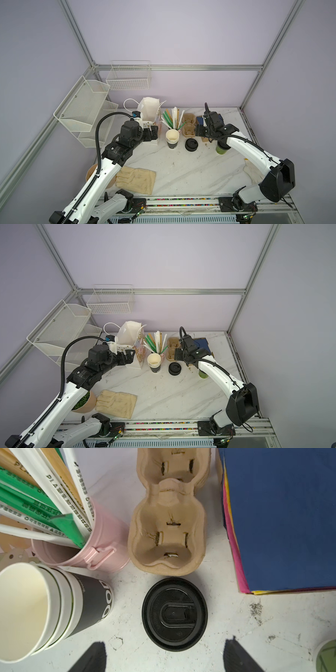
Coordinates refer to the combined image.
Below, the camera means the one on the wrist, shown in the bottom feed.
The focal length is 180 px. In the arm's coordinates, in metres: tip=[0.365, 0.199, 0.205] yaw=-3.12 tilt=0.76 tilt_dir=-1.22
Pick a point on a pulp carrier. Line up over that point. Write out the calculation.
Pulp carrier: pixel (170, 499)
Going straight down, the gripper lands at: (197, 620)
Error right in the image ≈ -0.030 m
Error up in the image ≈ 0.147 m
Image right, in the arm's axes = (cos(yaw), sin(yaw)) = (cos(-3.12), sin(-3.12)) = (-1.000, -0.022)
Image up, in the arm's axes = (-sin(yaw), cos(yaw)) = (0.022, -1.000)
Move = error right * image right + error up * image up = -0.030 * (-1.000, -0.022) + 0.147 * (0.022, -1.000) = (0.033, -0.146) m
New position = tip + move = (0.365, 0.199) + (0.033, -0.146) = (0.398, 0.053) m
Length of the move = sqrt(0.033^2 + (-0.146)^2) = 0.150 m
Lined up to begin with (within 0.02 m)? 0.150 >= 0.02, so no
